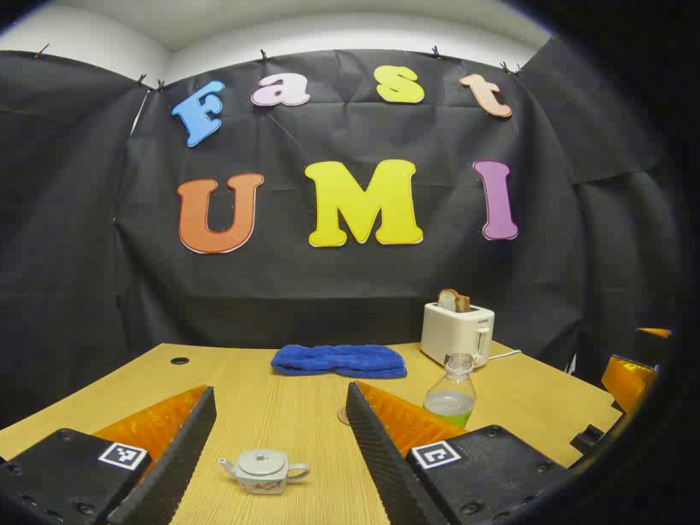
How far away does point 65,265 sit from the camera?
493 mm

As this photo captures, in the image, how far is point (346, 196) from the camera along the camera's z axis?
78.8 centimetres

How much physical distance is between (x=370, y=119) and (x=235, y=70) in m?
0.696

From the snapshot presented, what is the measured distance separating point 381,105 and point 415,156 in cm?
26.6

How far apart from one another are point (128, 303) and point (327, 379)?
0.746 meters

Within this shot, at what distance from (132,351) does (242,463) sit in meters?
0.854

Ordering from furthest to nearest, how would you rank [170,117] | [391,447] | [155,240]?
[170,117] > [155,240] > [391,447]

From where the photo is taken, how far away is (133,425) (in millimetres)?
66

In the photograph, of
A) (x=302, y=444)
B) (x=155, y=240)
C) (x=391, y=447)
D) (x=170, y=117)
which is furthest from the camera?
(x=170, y=117)

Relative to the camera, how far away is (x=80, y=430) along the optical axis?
17.7 centimetres

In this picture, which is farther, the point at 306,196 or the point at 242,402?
the point at 306,196

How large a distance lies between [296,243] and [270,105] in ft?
2.056

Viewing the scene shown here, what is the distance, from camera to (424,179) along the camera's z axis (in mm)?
796

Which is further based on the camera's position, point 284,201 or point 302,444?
point 284,201

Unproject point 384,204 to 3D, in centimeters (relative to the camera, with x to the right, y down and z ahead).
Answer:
(10.6, -19.2, 78.7)

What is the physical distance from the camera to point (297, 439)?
330 mm

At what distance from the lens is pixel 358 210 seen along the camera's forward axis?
0.785 m

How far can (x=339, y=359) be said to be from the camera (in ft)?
2.007

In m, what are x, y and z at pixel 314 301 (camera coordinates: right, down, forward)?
(-0.099, 0.125, 0.751)

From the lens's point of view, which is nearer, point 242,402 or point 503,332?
point 242,402

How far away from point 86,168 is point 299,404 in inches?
43.38

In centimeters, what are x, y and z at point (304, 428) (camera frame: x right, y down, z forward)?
(-5.5, 30.7, 36.4)

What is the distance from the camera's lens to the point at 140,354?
27.56 inches
